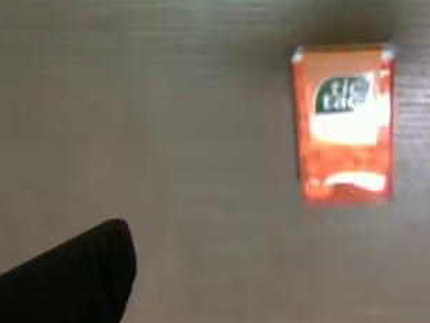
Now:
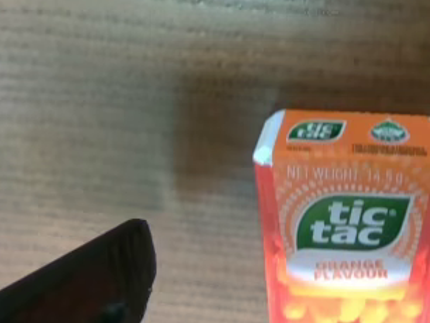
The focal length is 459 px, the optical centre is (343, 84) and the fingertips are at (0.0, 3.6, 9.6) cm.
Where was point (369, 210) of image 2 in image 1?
[351, 85]
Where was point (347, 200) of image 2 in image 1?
[340, 80]
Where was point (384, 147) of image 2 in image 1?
[355, 50]
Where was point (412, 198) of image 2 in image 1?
[372, 74]
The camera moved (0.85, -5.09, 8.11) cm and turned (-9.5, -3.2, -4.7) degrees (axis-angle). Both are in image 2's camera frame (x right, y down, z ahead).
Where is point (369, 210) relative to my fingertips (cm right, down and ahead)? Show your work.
Same point in image 1: (351, 85)
Lens distortion: small
Without the rotation = (351, 85) rotated by (9.5, 3.2, 4.7) degrees = (380, 10)
Shift in y = 10 − 210 = -200 px
Pixels from centre = 10 − 84 = -74 px
Depth = (focal length × move down − pixels from centre × move ahead) / shift = (459 × (-5.09) − (-74) × 8.11) / (-200) = (-2336.31 − (-600.14)) / (-200) = -1736.17 / (-200) = 8.7 cm
Right of the camera = (x − centre x) × depth / focal length = (369 − 343) × 8.7 / 459 = 0.5 cm
Down from the camera = (y − centre y) × depth / focal length = (210 − 84) × 8.7 / 459 = 2.4 cm
Offset = (right, down, depth) − fingertips = (0.5, 2.4, 8.7) − (0.0, 3.6, 9.6) = (0.5, -1.2, -0.9) cm
Between the fingers? maybe
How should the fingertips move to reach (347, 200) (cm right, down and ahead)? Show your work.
Same point in image 1: (340, 80)
Lens distortion: small
Without the rotation = (340, 80) rotated by (9.5, 3.2, 4.7) degrees = (369, 4)
Shift in y = 4 − 200 = -196 px
Pixels from centre = 4 − 84 = -80 px
Depth = (focal length × move down − pixels from centre × move ahead) / shift = (459 × (-5.09) − (-80) × 8.11) / (-196) = (-2336.31 − (-648.8)) / (-196) = -1687.51 / (-196) = 8.6 cm
Right of the camera = (x − centre x) × depth / focal length = (347 − 343) × 8.6 / 459 = 0.1 cm
Down from the camera = (y − centre y) × depth / focal length = (200 − 84) × 8.6 / 459 = 2.2 cm
Offset = (right, down, depth) − fingertips = (0.1, 2.2, 8.6) − (0.0, 3.6, 9.6) = (0.1, -1.4, -1.0) cm
Between the fingers? maybe
